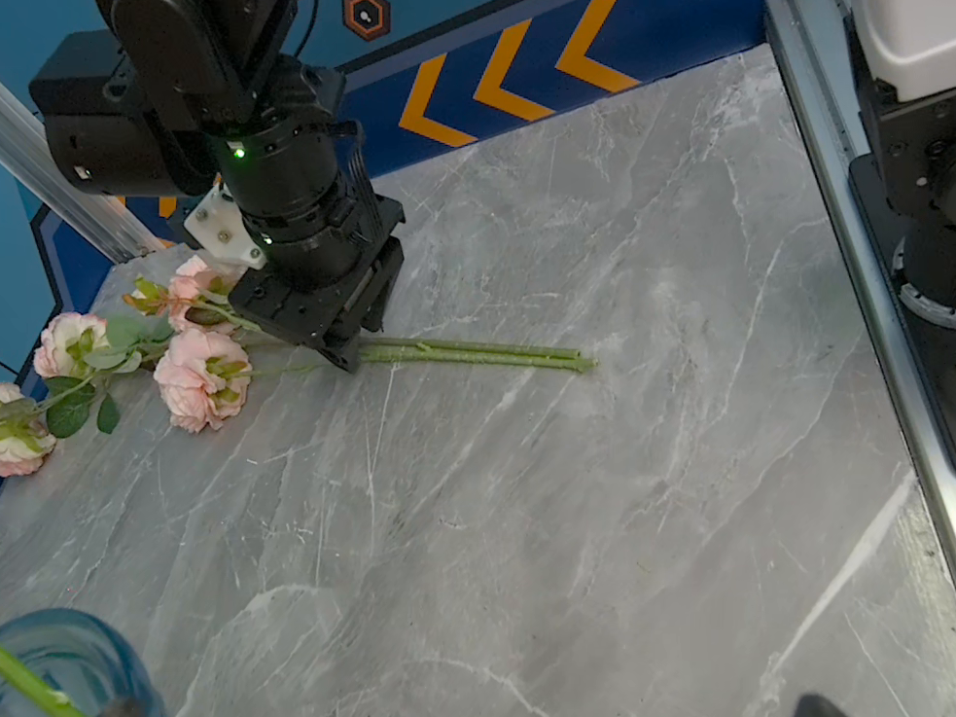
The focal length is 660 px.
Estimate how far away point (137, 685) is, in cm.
14.3
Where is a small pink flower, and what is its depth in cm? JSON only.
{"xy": [204, 370], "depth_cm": 49.5}
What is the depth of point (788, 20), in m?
0.508
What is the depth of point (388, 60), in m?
0.613
